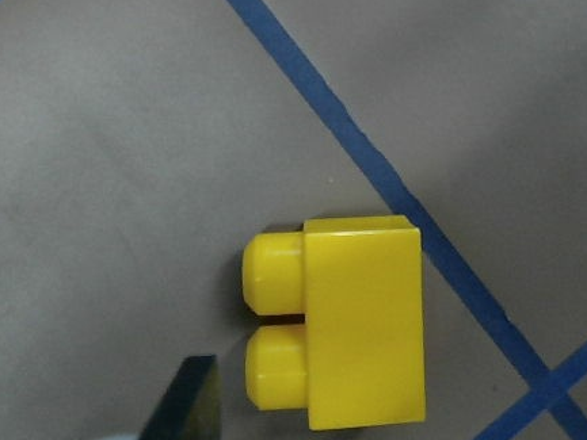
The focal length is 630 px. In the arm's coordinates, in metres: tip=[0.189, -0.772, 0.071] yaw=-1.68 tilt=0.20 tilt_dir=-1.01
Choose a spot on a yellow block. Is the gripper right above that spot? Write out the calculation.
Yellow block: pixel (346, 272)
Spot straight below the gripper: (387, 321)
Gap right in the picture: about -0.013 m
Gap up in the picture: about 0.016 m
Picture right, in the arm's axes = (cos(yaw), sin(yaw)) = (cos(-1.68), sin(-1.68)) = (-0.109, -0.994)
Picture up, in the arm's axes = (-sin(yaw), cos(yaw)) = (0.994, -0.109)
Move = gap right * picture right + gap up * picture up = -0.013 * (-0.109, -0.994) + 0.016 * (0.994, -0.109) = (0.017, 0.011) m
New position = tip + move = (0.189, -0.772) + (0.017, 0.011) = (0.206, -0.761) m
Length of the move = sqrt(0.017^2 + 0.011^2) = 0.02025 m
Lined up (within 0.02 m)? 0.02025 >= 0.02, so no
